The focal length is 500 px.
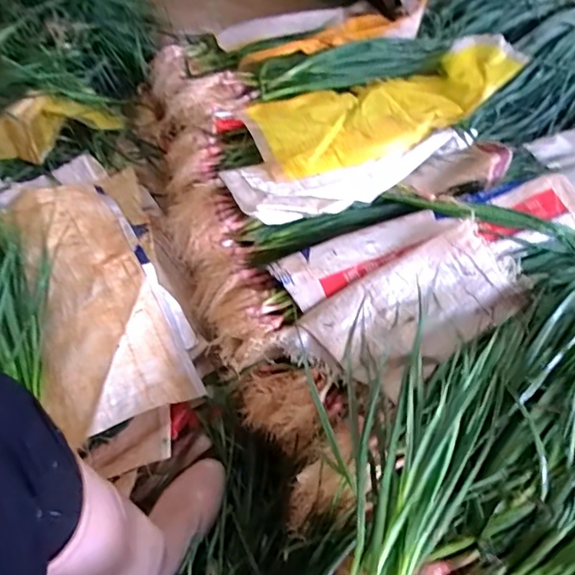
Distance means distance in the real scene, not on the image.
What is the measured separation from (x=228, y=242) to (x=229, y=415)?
312 mm

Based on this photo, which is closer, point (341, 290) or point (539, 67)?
point (341, 290)

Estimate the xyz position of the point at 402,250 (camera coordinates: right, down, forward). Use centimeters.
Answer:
(18.1, -5.8, 78.7)

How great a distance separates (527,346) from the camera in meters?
0.635

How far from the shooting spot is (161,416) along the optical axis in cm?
79.2

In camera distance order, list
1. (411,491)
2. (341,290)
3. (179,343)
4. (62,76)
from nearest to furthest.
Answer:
(411,491), (341,290), (179,343), (62,76)

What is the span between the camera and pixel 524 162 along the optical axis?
1.026m

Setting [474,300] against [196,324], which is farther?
[196,324]

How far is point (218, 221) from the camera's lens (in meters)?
0.932

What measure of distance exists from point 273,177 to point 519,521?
62.4 centimetres

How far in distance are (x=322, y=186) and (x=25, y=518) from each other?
62.6cm

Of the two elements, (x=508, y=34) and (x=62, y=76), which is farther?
(x=62, y=76)

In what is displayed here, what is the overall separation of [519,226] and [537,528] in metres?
0.478

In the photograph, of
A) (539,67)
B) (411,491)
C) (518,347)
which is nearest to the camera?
(411,491)

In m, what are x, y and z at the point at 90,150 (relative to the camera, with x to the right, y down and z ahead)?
(-0.497, -0.345, 1.259)

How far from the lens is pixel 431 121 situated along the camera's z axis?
0.941m

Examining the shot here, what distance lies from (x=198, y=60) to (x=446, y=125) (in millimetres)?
687

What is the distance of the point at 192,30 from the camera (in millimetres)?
1695

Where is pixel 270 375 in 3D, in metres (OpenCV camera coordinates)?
(-0.026, 0.133, 0.755)

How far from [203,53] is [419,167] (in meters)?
0.710

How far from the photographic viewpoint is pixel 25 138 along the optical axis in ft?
3.703

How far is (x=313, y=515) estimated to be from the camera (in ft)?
1.969

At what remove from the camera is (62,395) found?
78.6 centimetres
